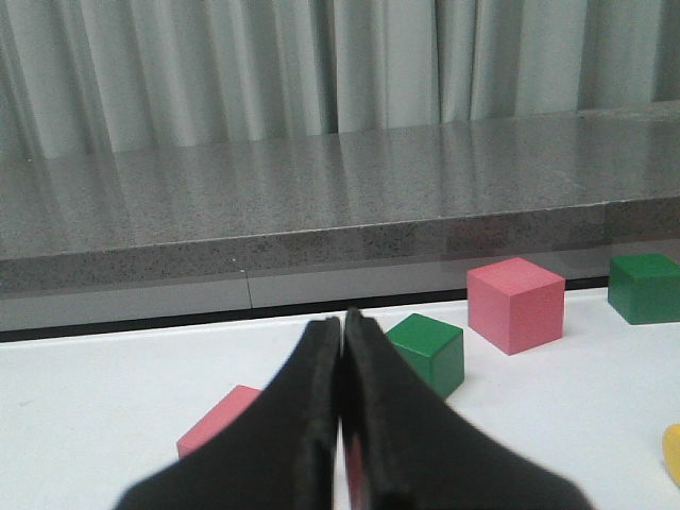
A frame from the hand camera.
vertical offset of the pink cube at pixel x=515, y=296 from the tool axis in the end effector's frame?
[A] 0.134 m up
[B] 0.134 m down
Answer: B
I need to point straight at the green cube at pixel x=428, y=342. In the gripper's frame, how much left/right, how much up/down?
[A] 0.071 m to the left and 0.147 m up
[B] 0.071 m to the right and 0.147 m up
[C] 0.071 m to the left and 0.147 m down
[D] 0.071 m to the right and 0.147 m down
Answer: D
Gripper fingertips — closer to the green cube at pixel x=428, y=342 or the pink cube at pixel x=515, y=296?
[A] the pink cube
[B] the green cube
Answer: B
